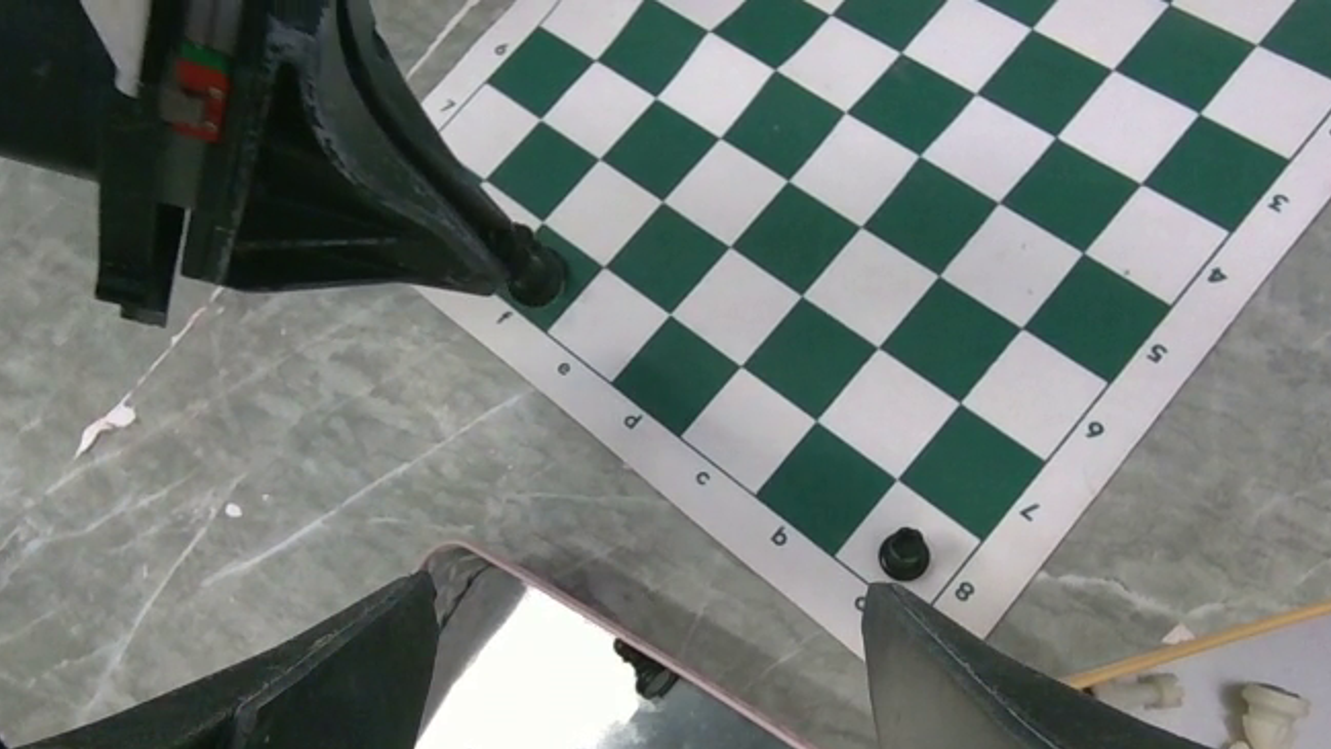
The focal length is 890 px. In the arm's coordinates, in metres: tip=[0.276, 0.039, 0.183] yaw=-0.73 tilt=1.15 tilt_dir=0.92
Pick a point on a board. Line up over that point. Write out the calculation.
Board: pixel (921, 220)
Where the gripper would land: (760, 674)
Gap right in the picture ≈ 0.068 m
Gap up in the picture ≈ 0.173 m
Picture right, in the arm's axes = (cos(yaw), sin(yaw)) = (cos(-0.73), sin(-0.73)) = (0.745, -0.667)
Picture up, in the arm's axes = (-sin(yaw), cos(yaw)) = (0.667, 0.745)
Move = gap right × picture right + gap up × picture up = 0.068 × (0.745, -0.667) + 0.173 × (0.667, 0.745) = (0.166, 0.084) m
Goal = tip + move = (0.276, 0.039) + (0.166, 0.084) = (0.442, 0.123) m
Length of the move = √(0.166² + 0.084²) = 0.186 m
Lined up before moving (within 0.02 m)? 0.186 ≥ 0.02, so no
